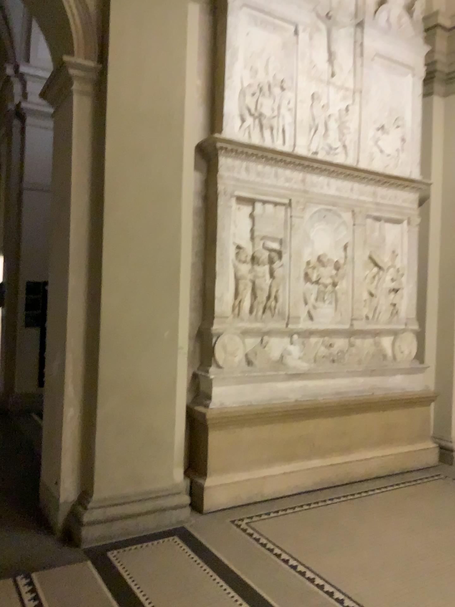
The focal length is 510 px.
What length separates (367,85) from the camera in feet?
16.4

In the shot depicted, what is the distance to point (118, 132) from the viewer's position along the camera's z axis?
11.4ft

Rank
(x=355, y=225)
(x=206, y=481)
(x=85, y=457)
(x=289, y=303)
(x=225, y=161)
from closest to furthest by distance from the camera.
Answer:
(x=85, y=457), (x=206, y=481), (x=225, y=161), (x=289, y=303), (x=355, y=225)

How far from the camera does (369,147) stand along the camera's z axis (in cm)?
498

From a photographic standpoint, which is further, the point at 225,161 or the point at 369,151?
the point at 369,151

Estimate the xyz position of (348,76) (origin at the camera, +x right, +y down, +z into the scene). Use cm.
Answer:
(117, -212, 487)

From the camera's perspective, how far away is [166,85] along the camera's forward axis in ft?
11.9

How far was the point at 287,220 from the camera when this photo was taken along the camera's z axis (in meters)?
4.50

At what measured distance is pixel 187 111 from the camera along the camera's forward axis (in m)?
3.93

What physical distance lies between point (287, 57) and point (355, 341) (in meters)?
2.68

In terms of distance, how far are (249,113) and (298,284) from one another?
1533mm

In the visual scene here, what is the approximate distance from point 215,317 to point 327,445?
158cm

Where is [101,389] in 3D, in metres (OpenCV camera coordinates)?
(-0.85, 0.62, 3.44)

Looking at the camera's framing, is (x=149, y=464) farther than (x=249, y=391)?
No

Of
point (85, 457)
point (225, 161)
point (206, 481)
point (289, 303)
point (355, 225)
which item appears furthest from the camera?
point (355, 225)

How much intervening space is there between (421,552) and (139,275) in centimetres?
263

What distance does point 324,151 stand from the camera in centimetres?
466

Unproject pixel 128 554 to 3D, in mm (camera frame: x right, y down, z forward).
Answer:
(-609, 1593, 3129)

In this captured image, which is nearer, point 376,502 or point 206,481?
point 206,481

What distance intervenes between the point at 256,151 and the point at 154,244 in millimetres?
1291

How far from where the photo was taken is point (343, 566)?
10.1ft

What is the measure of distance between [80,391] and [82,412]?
148mm

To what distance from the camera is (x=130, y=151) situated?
137 inches
